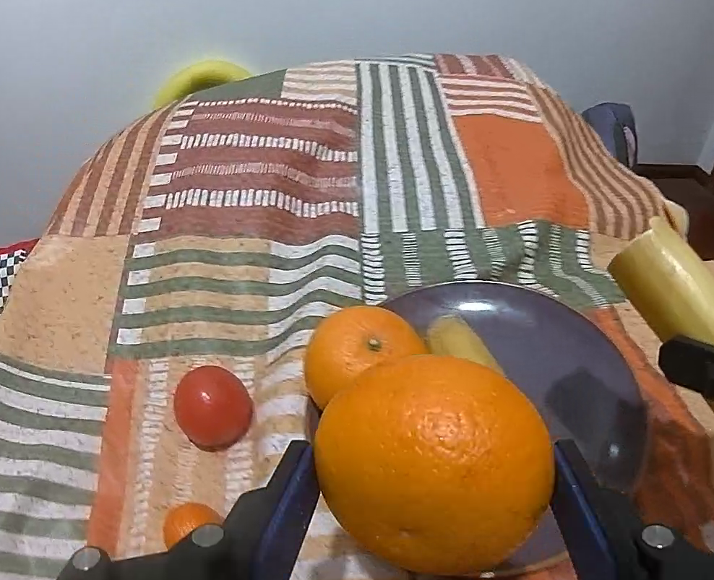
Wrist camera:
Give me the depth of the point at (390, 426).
0.092 metres.
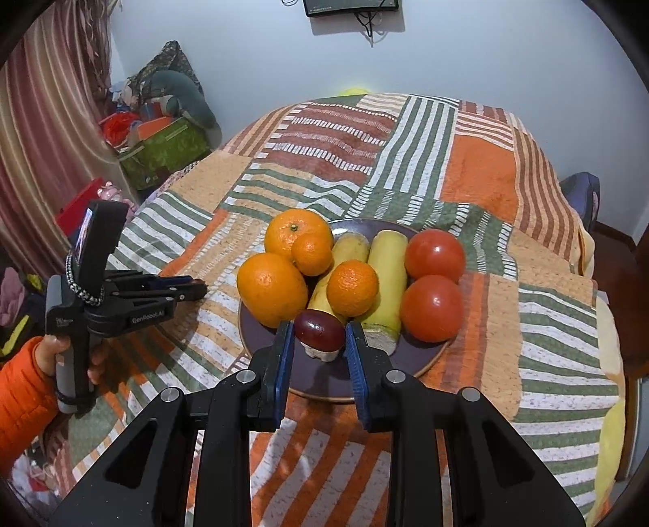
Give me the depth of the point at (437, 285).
0.154 metres.
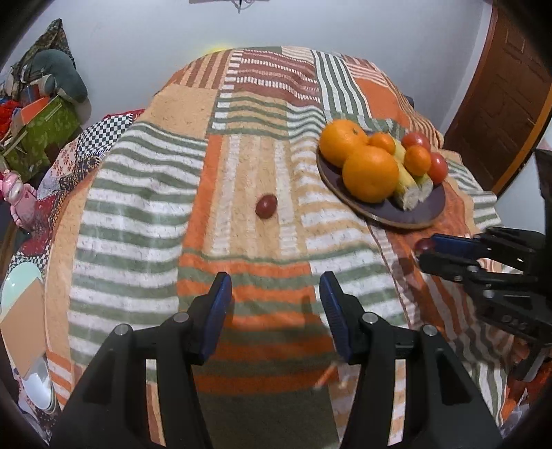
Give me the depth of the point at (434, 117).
1.464 metres.
